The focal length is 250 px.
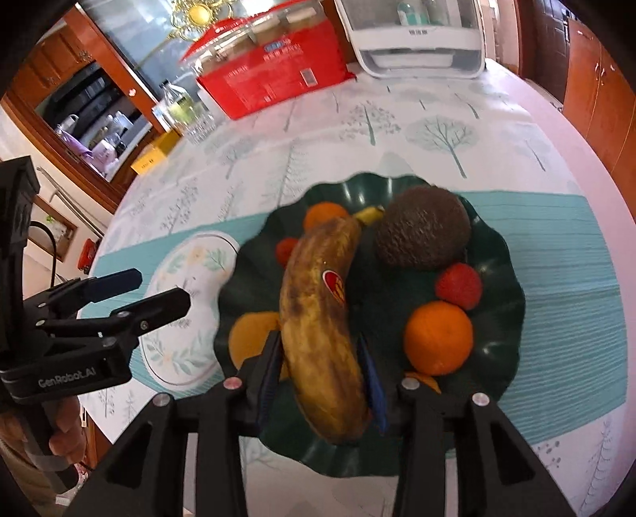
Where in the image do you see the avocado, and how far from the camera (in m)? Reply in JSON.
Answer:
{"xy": [423, 229], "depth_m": 0.142}

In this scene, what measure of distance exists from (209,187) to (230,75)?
0.253 meters

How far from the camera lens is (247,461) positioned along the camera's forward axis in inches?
6.28

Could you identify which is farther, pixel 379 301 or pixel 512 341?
pixel 379 301

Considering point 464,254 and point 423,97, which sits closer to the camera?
point 464,254

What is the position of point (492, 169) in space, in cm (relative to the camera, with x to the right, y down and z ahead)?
(18.8, -11.3, 19.6)

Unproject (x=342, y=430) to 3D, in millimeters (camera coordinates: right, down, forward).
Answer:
(10, 65, 86)

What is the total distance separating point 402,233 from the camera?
5.84 inches

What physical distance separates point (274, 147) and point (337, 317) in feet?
1.054

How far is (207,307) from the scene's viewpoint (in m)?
0.245

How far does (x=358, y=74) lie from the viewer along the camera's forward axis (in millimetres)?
388

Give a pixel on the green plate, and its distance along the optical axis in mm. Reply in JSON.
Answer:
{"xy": [505, 278], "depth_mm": 134}

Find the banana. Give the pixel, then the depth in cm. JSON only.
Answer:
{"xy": [318, 318], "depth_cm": 10.4}

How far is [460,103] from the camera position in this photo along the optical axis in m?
0.256

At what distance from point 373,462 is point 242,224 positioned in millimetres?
272

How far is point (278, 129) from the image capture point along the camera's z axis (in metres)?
0.363

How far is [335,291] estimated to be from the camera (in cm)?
11.9

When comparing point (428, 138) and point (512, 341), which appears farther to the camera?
point (428, 138)

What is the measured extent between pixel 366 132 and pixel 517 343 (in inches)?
11.67

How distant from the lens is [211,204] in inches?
12.91
